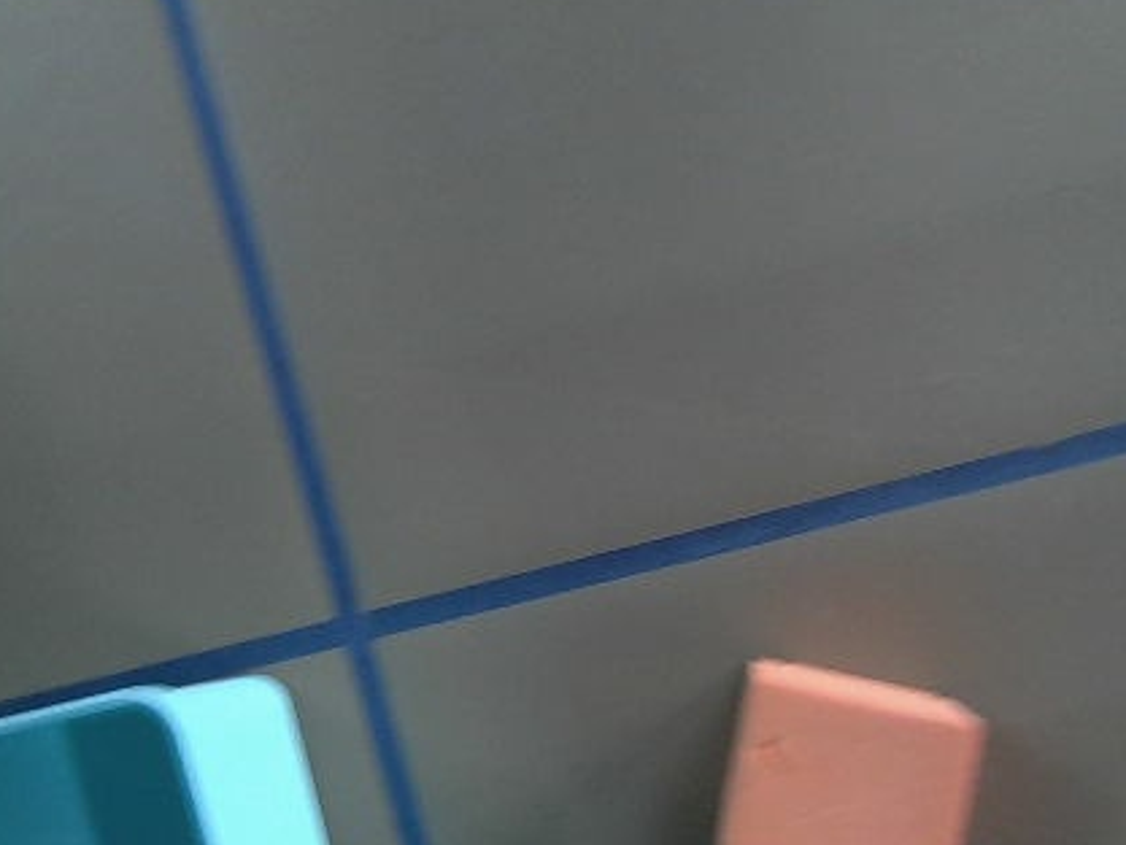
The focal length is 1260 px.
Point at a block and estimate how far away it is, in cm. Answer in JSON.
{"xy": [854, 770], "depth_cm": 35.9}
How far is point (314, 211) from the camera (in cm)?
42.1
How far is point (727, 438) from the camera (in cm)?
41.2
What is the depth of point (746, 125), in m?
0.41
